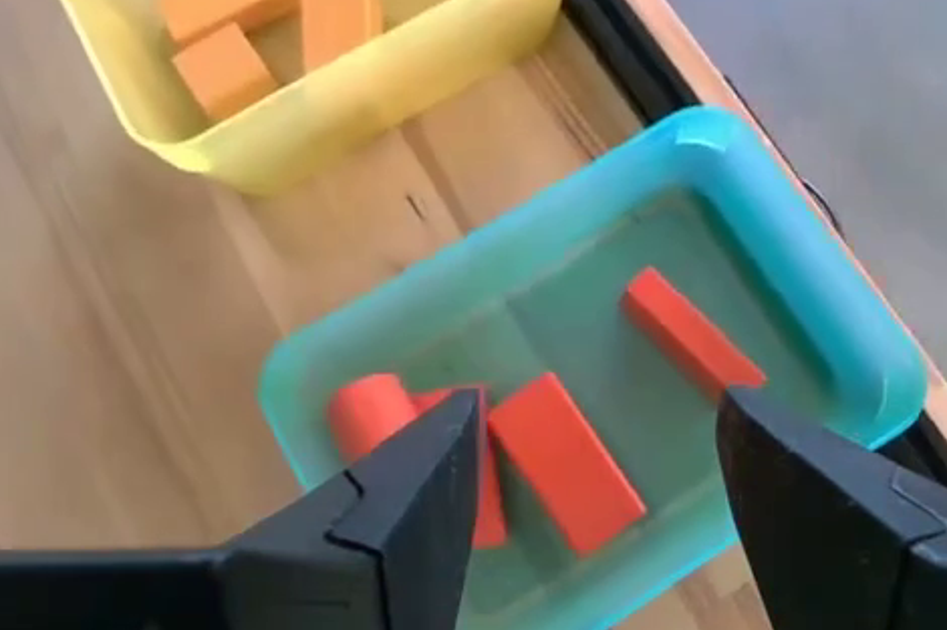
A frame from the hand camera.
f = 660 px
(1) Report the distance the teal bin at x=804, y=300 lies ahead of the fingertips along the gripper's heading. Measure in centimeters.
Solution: 14.0cm
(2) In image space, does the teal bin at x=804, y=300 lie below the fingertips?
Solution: no
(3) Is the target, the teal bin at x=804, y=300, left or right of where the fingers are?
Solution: right
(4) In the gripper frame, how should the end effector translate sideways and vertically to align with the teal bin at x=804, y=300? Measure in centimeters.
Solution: 8.9cm right, 3.2cm down
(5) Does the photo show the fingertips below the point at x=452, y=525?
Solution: no
